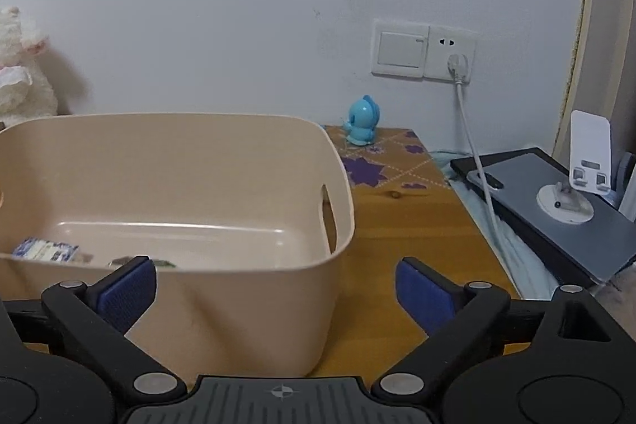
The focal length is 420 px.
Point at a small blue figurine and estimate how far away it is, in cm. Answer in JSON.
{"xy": [363, 112], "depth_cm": 57.2}
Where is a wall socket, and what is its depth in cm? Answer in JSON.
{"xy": [444, 41], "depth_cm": 60.1}
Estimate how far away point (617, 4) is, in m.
0.535
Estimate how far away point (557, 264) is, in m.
0.433
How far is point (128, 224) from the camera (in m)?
0.394
